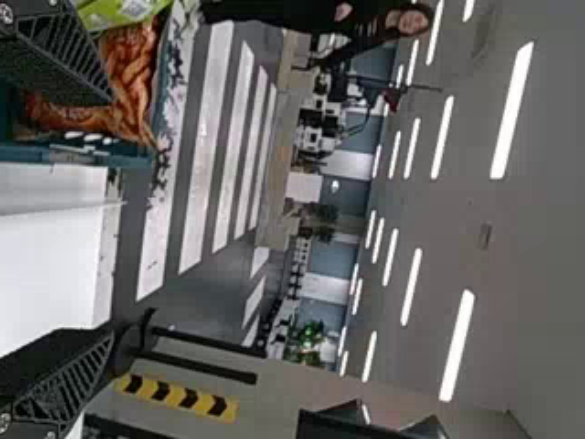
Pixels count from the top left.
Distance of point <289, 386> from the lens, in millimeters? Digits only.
2825
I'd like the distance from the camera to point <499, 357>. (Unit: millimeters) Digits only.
3329
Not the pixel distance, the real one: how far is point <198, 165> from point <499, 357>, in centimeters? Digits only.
292.9
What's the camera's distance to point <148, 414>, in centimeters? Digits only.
249.4
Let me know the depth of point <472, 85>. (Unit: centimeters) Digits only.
540.0
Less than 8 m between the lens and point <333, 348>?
no
